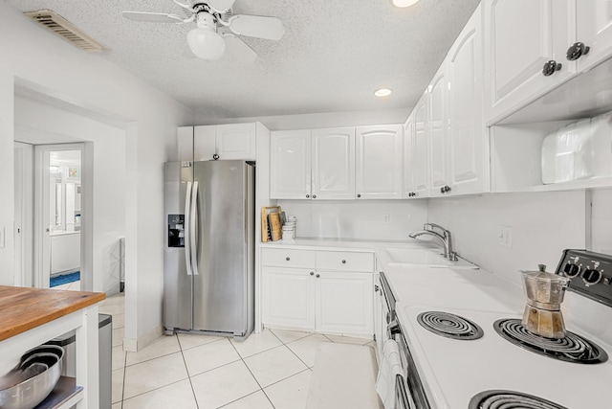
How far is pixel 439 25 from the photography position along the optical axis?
1.67 meters

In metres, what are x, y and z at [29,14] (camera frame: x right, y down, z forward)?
(-1.60, -1.09, 1.56)

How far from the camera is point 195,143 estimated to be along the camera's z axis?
2.96m

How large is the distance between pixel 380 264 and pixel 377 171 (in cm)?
114

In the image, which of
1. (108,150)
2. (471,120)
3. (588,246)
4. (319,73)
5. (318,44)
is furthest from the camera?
(108,150)

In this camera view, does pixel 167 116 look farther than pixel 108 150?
No

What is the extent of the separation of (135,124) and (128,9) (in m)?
1.11

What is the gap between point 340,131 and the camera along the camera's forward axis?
2.96 meters

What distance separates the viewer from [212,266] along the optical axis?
2.65 metres

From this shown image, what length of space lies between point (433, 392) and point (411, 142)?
222 cm

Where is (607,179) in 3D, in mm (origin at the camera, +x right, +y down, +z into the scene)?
(742, -61, 665)

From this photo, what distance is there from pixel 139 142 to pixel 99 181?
68.7 inches

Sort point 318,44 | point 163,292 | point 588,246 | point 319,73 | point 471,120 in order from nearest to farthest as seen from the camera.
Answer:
point 588,246 → point 471,120 → point 318,44 → point 319,73 → point 163,292

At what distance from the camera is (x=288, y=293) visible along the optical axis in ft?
9.15

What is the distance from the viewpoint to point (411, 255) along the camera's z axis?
7.94 ft

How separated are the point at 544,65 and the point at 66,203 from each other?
6905 millimetres

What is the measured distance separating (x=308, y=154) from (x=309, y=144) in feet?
0.39

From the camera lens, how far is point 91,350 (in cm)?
114

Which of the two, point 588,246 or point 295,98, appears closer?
point 588,246

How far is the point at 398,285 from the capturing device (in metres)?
1.45

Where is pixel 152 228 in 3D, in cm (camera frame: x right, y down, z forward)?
(-149, 23, 262)

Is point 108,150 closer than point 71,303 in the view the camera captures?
No

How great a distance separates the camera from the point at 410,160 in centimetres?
257
